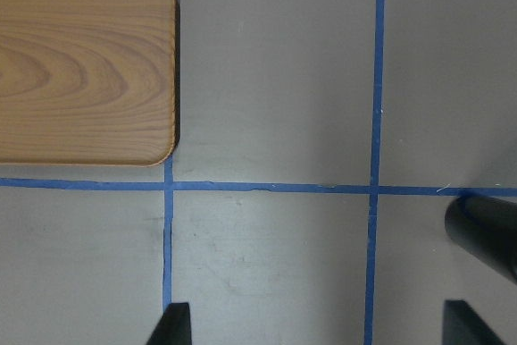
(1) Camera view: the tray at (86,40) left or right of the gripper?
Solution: left
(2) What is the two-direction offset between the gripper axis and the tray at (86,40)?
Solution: left: 23.7 centimetres; up: 16.3 centimetres
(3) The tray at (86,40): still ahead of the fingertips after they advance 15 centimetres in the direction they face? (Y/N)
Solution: Y
